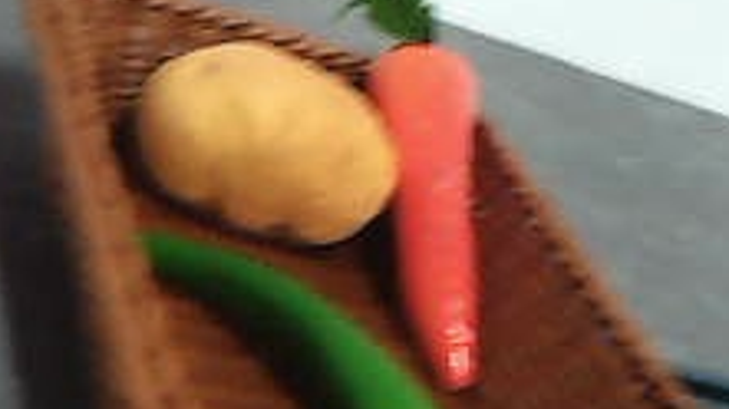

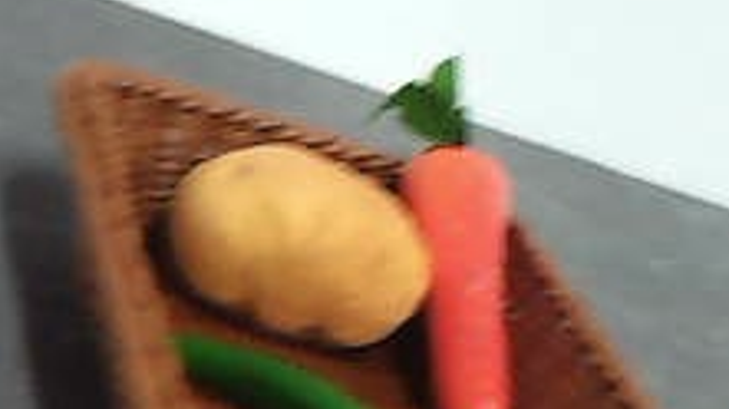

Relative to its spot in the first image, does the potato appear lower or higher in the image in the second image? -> Lower
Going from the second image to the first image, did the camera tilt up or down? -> Down
